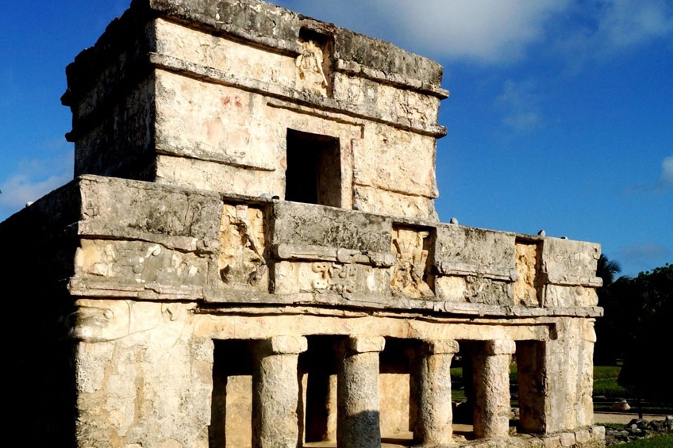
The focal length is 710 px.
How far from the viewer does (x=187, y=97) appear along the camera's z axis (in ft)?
29.8

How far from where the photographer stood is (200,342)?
256 inches

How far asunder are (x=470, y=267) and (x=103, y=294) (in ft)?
15.8

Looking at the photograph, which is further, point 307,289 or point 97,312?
point 307,289

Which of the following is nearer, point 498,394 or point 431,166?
point 498,394

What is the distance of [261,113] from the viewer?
966 centimetres

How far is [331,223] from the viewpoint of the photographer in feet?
25.0

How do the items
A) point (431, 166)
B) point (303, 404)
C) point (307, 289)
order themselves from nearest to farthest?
1. point (307, 289)
2. point (303, 404)
3. point (431, 166)

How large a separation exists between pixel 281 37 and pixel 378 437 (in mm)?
5604

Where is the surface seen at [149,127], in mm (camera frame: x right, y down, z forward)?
(-2357, -1223, 8814)

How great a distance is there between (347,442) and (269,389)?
1.27 meters

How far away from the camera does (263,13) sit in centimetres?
986

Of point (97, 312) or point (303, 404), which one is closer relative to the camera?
point (97, 312)

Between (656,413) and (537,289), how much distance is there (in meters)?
9.61

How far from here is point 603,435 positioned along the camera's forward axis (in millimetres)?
10457

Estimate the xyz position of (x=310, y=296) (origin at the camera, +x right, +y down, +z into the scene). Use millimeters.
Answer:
(-266, 742, 7219)

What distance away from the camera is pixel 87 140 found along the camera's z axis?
10703 millimetres

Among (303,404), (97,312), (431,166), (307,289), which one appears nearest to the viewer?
(97,312)

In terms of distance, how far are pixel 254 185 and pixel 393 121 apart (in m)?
2.66

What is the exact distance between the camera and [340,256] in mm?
7576

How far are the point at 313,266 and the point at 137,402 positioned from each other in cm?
236

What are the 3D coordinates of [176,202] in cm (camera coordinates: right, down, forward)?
(-148, -20, 645)

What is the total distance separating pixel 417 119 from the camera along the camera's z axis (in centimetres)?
1138
